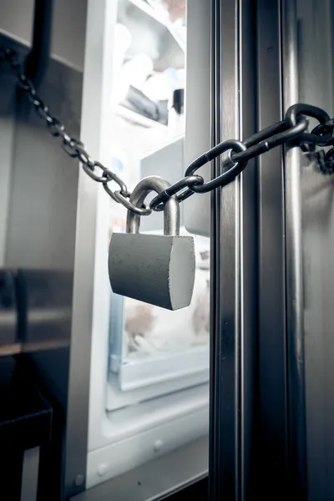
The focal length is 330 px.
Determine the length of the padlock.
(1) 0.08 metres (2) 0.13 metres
(1)
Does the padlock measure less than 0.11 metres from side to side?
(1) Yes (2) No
(1)
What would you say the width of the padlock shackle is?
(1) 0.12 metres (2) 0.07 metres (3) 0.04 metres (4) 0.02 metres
(3)
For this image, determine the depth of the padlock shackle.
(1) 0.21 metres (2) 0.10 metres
(1)
